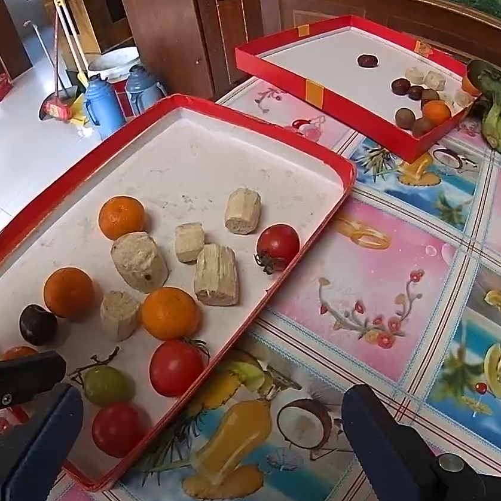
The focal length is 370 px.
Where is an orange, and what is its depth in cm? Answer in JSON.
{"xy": [168, 311], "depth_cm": 21.8}
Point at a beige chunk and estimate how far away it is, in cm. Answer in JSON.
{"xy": [135, 254], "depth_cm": 24.4}
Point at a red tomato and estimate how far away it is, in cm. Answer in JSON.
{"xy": [178, 362], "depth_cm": 20.5}
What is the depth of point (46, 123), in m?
2.004
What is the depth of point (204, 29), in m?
1.196
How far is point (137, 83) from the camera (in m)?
1.409
